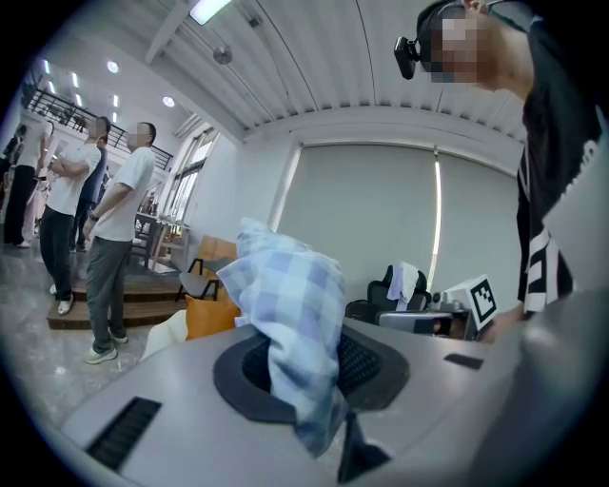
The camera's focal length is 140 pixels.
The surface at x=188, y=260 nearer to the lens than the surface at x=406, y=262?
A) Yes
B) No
B)
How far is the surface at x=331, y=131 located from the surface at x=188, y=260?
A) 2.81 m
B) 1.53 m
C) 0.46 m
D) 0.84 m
A)
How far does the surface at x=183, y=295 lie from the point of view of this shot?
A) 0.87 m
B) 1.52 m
B)
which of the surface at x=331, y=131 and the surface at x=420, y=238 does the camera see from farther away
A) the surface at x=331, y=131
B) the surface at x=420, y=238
A)
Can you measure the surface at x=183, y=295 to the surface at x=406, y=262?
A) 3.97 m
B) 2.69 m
B)
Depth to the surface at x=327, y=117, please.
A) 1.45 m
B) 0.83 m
A)
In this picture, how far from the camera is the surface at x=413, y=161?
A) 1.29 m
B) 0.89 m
A)
